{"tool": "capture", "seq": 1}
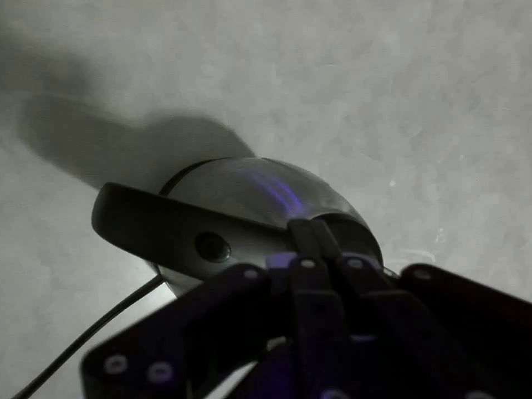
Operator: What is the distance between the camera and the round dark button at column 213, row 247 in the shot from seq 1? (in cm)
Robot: 21.1 centimetres
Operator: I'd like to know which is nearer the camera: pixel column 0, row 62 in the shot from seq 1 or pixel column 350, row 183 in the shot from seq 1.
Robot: Pixel column 0, row 62 in the shot from seq 1
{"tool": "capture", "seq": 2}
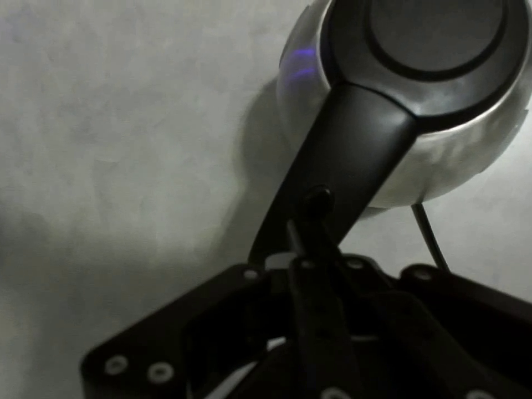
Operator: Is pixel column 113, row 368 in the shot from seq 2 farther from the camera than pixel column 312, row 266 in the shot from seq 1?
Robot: Nope
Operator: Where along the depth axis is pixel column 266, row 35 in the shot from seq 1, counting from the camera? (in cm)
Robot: 45.8 centimetres
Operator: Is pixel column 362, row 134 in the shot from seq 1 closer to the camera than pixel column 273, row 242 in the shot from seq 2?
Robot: Nope
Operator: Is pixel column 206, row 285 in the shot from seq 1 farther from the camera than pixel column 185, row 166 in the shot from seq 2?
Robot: Nope
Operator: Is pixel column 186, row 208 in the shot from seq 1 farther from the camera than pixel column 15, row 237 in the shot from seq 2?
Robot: Nope
